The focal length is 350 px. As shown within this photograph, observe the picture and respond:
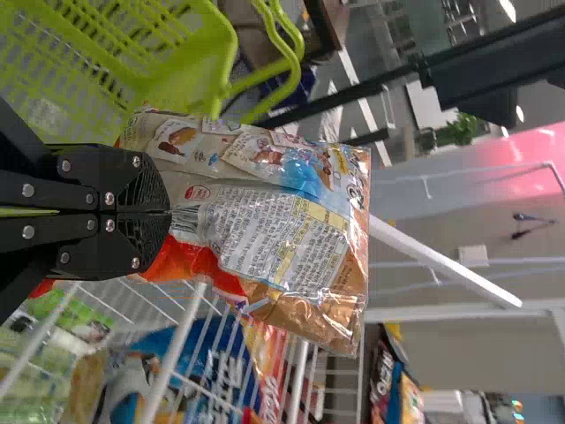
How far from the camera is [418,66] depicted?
1.657 m

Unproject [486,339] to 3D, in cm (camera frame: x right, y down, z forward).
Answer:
(88.1, 57.2, 151.5)

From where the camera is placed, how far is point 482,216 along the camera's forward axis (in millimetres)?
1827

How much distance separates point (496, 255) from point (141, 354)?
1634 mm

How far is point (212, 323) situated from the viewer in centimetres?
50.2

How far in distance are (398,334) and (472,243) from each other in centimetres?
59.7

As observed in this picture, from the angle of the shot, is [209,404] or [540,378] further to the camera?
[540,378]

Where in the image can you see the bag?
(282, 233)

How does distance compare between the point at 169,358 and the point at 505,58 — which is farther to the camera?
the point at 505,58

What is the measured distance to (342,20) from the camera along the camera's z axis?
1211 mm

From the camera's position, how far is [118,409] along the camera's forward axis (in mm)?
447

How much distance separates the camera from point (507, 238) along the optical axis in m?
1.648

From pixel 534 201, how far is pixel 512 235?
245 millimetres

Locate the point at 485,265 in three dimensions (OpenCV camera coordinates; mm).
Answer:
(881, 246, 1526)

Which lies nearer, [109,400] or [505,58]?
[109,400]

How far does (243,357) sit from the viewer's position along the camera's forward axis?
0.478 metres

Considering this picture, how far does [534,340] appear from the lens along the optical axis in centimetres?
144.8

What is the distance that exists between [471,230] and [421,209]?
1.067ft
